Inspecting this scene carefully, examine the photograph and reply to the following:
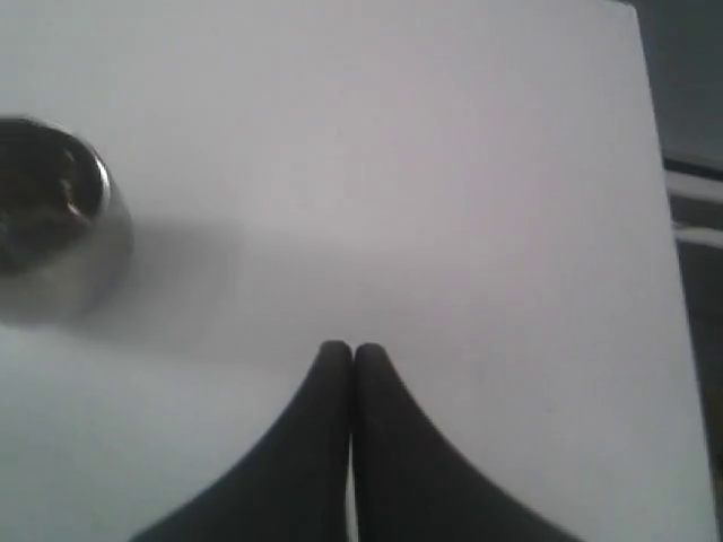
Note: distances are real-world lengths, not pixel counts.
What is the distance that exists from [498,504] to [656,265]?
33.6 centimetres

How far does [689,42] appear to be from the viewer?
1.834 feet

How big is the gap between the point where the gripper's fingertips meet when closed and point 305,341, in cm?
16.4

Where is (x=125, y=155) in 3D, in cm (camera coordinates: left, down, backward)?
(12.8, -5.0, -30.6)

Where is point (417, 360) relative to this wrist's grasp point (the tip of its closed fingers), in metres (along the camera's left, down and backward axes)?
(-0.028, 0.026, -0.170)

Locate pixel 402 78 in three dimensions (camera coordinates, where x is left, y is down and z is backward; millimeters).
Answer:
(-29, -114, -377)

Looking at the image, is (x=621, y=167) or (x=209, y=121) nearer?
(x=209, y=121)

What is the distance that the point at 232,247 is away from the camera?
29.5 centimetres

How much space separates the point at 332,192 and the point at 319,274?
53 mm

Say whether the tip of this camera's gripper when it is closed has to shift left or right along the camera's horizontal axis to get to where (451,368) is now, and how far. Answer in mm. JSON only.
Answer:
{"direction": "right", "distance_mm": 46}

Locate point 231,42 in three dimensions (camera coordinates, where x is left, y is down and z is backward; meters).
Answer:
(0.083, -0.131, -0.358)

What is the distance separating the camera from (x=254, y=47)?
36.1cm

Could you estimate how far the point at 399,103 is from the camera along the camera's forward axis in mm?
365

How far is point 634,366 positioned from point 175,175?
27.8 cm

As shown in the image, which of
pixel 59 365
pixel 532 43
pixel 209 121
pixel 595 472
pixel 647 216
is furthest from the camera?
pixel 532 43

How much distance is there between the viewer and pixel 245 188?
0.312 meters

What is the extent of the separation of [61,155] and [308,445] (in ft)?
0.622

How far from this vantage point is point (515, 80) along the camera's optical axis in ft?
1.307

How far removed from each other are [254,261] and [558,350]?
6.85 inches

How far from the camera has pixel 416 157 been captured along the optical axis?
34.8 centimetres

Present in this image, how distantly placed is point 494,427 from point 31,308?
0.715 ft

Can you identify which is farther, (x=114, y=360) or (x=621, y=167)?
(x=621, y=167)

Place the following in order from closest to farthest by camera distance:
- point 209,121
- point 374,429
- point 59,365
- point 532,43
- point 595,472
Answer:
point 374,429
point 59,365
point 595,472
point 209,121
point 532,43

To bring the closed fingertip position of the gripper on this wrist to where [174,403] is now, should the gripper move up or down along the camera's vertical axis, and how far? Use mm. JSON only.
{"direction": "down", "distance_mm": 38}

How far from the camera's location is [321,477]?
7.3 cm

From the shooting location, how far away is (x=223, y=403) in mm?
260

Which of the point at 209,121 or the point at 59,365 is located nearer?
the point at 59,365
